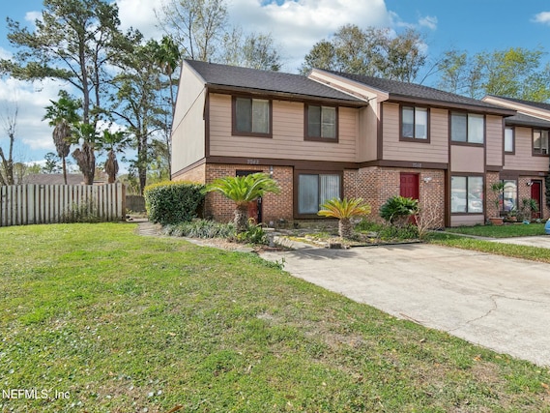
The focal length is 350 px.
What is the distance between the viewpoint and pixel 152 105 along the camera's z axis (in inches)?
1068

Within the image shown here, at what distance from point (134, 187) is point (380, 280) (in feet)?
91.4

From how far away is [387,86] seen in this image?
15.7m

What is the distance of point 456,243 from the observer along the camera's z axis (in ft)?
34.3

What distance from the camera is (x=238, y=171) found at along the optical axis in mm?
13163

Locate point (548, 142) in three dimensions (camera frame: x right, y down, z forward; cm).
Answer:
(1514, -353, 1937)

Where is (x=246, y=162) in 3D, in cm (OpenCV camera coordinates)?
(-109, -164, 1309)

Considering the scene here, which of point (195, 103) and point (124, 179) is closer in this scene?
point (195, 103)

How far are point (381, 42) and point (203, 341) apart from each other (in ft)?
107

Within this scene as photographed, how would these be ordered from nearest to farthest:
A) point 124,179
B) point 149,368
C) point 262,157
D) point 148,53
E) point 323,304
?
point 149,368
point 323,304
point 262,157
point 148,53
point 124,179

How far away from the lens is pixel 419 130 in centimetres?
1439

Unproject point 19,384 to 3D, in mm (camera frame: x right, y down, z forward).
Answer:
(-1830, 1275, 2481)

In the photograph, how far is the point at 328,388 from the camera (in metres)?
2.52

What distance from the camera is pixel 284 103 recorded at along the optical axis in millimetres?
13566

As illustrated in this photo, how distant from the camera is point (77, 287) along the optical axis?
15.1ft

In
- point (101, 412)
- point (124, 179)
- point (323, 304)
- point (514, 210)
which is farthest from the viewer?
point (124, 179)

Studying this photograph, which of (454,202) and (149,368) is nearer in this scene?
(149,368)

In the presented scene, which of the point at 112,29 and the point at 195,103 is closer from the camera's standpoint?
the point at 195,103

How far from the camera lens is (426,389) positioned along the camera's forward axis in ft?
8.39

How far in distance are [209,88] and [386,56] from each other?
77.6 ft

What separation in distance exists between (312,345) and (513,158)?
65.0 ft

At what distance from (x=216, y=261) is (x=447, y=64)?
3301 centimetres

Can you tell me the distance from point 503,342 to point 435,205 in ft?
39.7
